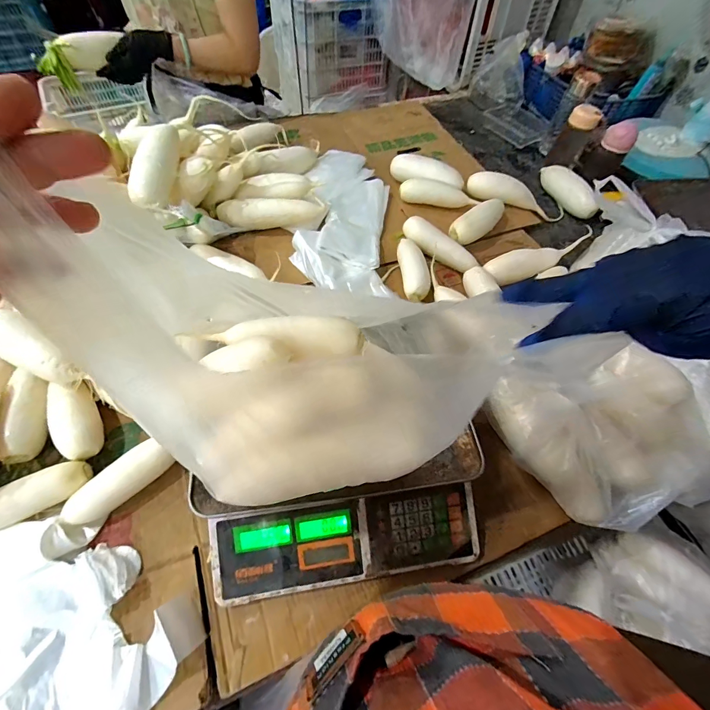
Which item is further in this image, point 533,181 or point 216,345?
point 533,181

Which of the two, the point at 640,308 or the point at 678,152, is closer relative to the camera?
the point at 640,308

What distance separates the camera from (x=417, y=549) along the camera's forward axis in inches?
16.51

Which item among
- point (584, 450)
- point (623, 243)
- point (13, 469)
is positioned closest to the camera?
point (584, 450)

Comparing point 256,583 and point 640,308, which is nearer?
point 640,308

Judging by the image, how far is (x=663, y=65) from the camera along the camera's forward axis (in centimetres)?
89.6

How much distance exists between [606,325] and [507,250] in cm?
57.4

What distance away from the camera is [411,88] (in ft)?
5.296

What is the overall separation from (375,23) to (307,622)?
186.9 centimetres

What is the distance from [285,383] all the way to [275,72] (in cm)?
243.1

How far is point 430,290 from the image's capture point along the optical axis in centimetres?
65.1

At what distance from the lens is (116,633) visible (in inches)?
15.02

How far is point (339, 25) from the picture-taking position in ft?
4.516

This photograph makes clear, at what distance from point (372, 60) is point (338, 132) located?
872 mm

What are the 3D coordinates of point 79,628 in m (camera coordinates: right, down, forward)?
(-0.305, 0.303, 0.383)

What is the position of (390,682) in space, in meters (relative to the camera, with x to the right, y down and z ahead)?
(0.020, 0.186, 0.195)

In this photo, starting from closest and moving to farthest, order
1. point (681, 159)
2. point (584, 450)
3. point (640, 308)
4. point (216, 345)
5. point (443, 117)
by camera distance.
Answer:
1. point (640, 308)
2. point (216, 345)
3. point (584, 450)
4. point (681, 159)
5. point (443, 117)

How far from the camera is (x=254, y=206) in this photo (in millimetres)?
703

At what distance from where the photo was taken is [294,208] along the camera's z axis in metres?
0.702

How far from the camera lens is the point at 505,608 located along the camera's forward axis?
231 millimetres

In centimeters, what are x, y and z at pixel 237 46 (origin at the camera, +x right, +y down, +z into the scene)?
(-28.8, -75.3, 84.3)

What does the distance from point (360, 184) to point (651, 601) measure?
1.043 meters

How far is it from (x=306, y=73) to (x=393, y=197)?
1.089 metres
